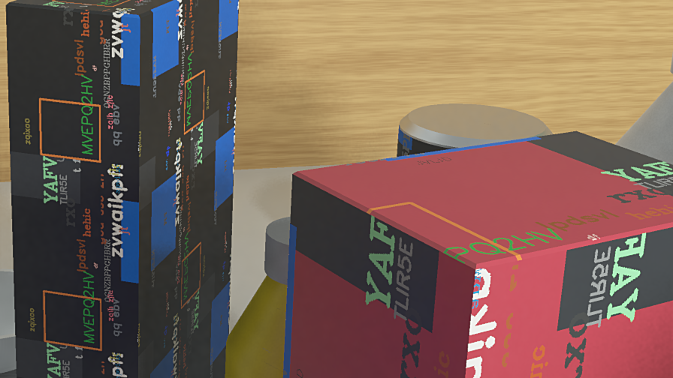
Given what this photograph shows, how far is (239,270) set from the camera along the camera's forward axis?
681 mm

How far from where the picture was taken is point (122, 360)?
383 millimetres

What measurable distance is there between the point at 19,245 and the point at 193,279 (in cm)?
6.9

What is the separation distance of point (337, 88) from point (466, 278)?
0.627 metres

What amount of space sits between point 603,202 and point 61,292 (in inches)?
7.06

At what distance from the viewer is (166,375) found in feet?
1.349

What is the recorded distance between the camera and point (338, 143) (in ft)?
2.882

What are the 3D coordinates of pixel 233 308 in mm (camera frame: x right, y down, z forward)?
(-53, 62, 631)

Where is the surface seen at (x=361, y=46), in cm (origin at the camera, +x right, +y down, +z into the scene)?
(1.8, -10.1, 86.1)

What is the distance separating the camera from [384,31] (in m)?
0.863

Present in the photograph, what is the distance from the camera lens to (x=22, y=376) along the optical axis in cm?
39.4

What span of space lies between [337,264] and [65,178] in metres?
0.120

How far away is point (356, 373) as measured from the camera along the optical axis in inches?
11.13

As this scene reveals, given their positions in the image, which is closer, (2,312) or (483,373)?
(483,373)

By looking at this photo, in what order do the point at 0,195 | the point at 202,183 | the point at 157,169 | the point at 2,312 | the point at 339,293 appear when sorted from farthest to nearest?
the point at 0,195
the point at 2,312
the point at 202,183
the point at 157,169
the point at 339,293

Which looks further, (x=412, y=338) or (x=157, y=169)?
(x=157, y=169)

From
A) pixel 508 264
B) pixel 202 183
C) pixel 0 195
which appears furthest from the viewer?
pixel 0 195

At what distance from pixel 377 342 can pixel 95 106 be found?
13.2cm

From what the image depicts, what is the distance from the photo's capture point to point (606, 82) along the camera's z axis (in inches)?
36.99

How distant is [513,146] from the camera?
0.326m

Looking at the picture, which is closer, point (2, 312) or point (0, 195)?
point (2, 312)

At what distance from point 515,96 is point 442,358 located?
0.679 m

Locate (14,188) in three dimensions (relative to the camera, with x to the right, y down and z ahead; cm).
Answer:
(-9.9, 0.0, 37.4)
